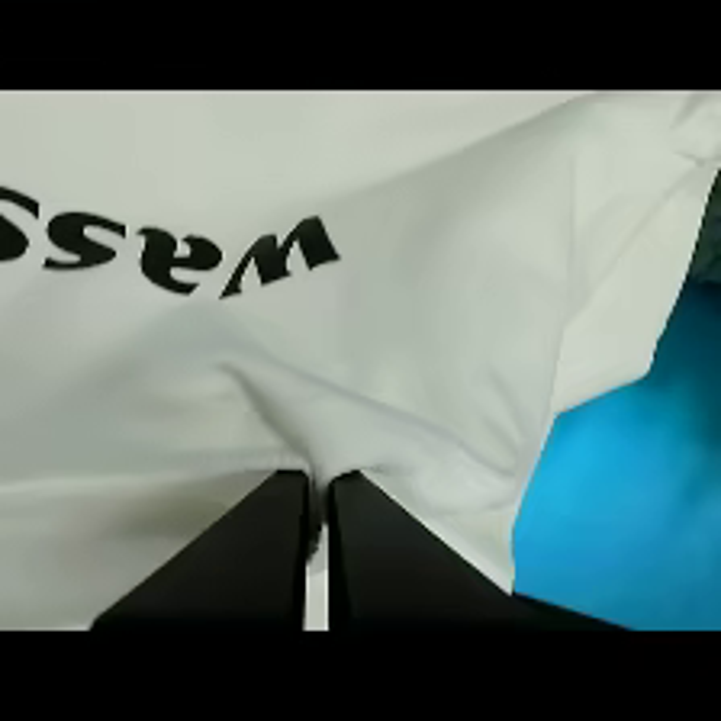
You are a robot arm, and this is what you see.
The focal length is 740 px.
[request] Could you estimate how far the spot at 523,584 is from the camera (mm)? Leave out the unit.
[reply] 389
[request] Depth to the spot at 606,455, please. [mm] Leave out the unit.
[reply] 368
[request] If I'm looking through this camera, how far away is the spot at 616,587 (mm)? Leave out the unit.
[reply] 387
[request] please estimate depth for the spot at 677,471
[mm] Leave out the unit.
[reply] 367
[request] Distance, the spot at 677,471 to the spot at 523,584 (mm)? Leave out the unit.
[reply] 96
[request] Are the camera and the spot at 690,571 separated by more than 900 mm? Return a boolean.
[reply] false
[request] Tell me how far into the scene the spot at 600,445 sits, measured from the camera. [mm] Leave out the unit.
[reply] 367
